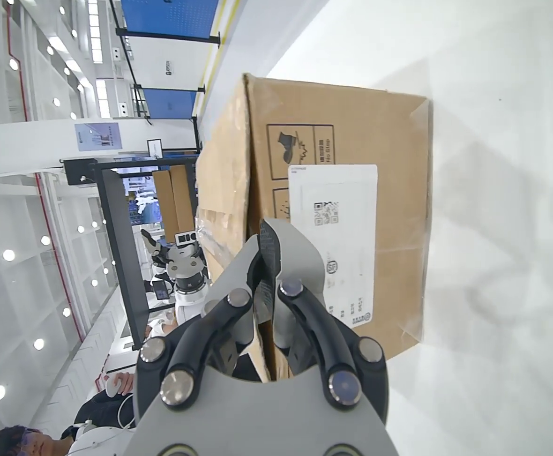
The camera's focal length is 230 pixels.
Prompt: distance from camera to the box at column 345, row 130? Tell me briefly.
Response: Looks like 5.9in.

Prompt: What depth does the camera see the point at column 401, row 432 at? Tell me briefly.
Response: Around 10.9in.

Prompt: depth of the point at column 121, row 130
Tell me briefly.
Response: Looks like 120.2in.

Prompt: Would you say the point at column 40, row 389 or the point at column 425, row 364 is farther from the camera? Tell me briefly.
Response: Looks like the point at column 40, row 389.

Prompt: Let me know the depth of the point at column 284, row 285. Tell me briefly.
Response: The depth is 3.3in.

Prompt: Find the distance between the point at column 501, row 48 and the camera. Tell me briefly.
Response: About 5.0in from the camera.

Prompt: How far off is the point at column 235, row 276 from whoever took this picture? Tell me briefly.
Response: The point at column 235, row 276 sits about 3.8in away.

